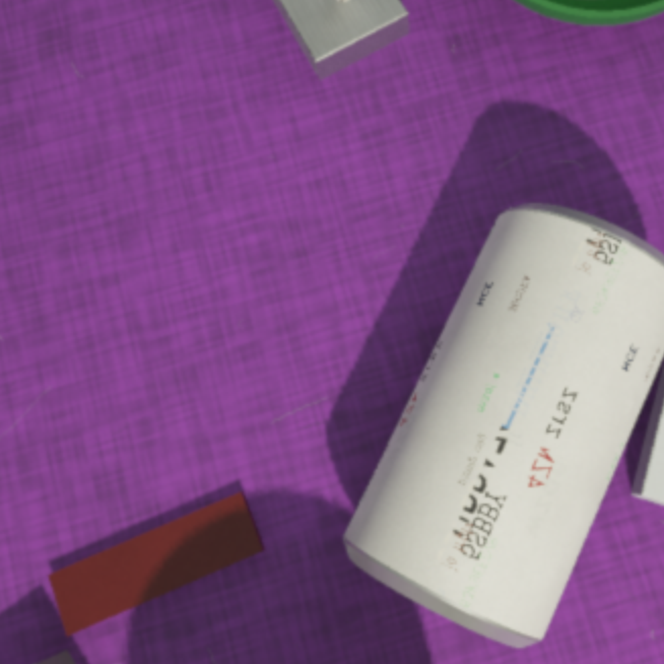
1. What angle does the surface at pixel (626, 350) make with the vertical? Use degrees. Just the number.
55
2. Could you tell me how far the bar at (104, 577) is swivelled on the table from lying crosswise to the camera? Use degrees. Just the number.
22
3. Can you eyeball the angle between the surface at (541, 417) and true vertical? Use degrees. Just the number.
83
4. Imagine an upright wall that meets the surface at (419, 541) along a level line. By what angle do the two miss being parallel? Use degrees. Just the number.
68
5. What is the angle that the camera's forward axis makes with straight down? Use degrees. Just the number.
11
